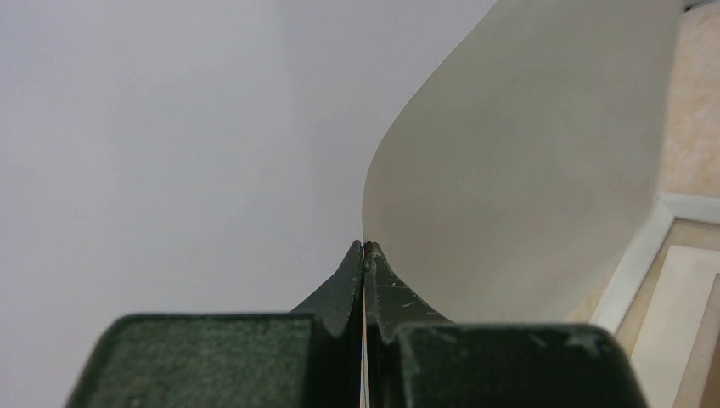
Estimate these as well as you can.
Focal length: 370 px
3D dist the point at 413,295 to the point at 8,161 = 430 mm.
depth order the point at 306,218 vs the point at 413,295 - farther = The point at 306,218.
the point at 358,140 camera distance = 430 mm.
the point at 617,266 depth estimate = 468 mm.
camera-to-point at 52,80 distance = 349 mm.
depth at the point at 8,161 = 341 mm.
